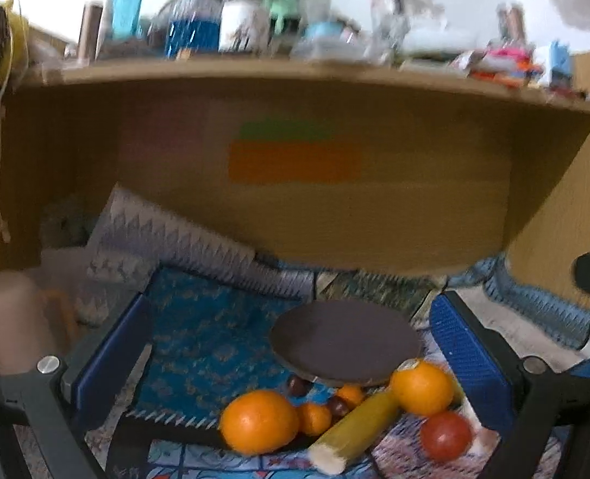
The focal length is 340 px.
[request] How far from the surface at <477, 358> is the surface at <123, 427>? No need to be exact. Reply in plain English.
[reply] ~0.31 metres
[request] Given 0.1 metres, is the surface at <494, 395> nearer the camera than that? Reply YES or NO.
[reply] YES.
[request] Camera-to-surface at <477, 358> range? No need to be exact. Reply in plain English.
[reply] Its depth is about 0.08 metres.
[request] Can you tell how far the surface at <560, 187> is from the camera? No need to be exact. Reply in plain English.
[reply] 0.41 metres from the camera.
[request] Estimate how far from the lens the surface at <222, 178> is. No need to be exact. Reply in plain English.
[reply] It's roughly 0.49 metres from the lens.
